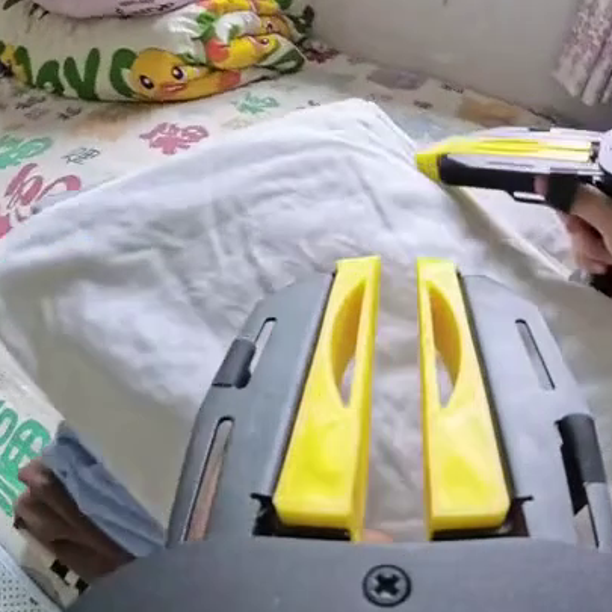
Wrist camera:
(1) Which is closest to the camera between the spot at (316, 188) and the spot at (470, 510)?
Solution: The spot at (470, 510)
(2) Which is closest to the camera between the spot at (361, 5) and the spot at (316, 581)?
Solution: The spot at (316, 581)
(3) Which is closest to the camera between the spot at (487, 396) and the spot at (330, 117)?
Solution: The spot at (487, 396)
(4) Quick one: depth of the spot at (224, 82) in centimeters?
Solution: 96.3 centimetres
